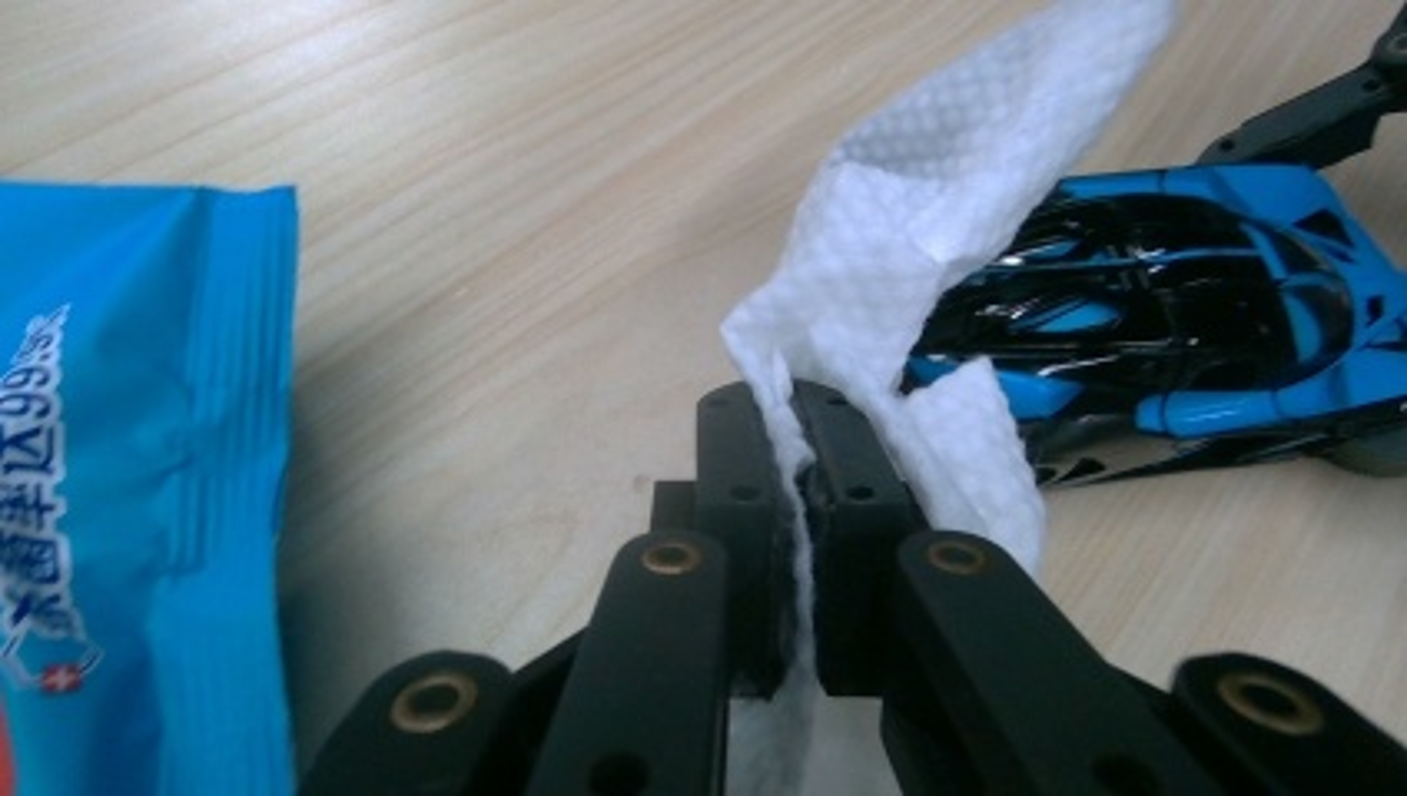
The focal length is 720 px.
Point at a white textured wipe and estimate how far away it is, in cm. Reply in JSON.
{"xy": [930, 184], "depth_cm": 11.2}
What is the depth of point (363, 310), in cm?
14.5
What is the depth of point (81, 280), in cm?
9.6
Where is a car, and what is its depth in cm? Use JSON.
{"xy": [1186, 310], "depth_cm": 13.1}
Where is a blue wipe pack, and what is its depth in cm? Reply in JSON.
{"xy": [144, 270], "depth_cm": 9.9}
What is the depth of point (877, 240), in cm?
10.7
